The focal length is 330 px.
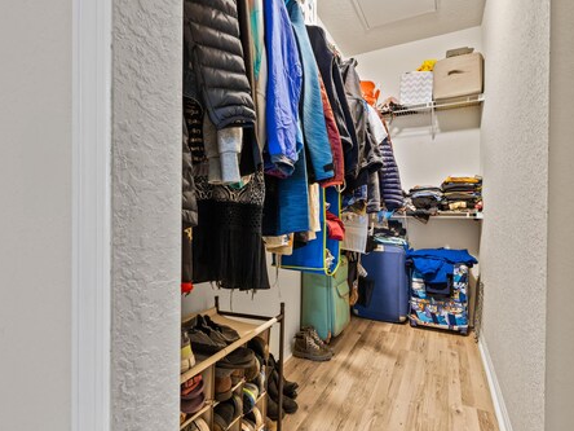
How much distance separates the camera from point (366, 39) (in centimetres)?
305

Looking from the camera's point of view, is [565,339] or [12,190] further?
[565,339]

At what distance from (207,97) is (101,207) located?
33cm

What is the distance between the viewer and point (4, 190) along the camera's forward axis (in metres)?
0.36

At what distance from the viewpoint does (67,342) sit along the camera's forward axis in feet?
1.06

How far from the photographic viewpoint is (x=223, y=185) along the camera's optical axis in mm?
774

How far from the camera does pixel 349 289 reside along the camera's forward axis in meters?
2.59

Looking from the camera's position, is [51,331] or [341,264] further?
[341,264]

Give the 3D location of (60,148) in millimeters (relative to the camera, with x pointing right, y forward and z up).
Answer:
(-237, 329, 70)

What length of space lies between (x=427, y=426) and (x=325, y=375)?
1.96ft

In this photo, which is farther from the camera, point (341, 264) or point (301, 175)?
point (341, 264)

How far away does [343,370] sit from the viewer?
6.64 feet

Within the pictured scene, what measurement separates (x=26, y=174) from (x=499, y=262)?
1976 mm

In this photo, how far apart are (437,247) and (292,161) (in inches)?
106

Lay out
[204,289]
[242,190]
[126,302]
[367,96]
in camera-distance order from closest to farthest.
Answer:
[126,302], [242,190], [204,289], [367,96]

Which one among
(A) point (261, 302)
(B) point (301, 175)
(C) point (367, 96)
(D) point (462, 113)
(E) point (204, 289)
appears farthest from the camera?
(D) point (462, 113)

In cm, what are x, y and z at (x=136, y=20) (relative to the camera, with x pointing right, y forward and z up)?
(-16, 34, 21)

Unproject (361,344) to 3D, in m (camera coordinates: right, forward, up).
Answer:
(0.53, 2.41, -0.93)

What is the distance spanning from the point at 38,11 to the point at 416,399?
2055 mm

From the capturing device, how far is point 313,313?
2.33m

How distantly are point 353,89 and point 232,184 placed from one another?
3.94ft

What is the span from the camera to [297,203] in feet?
3.15

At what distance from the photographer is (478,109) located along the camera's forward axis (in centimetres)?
288
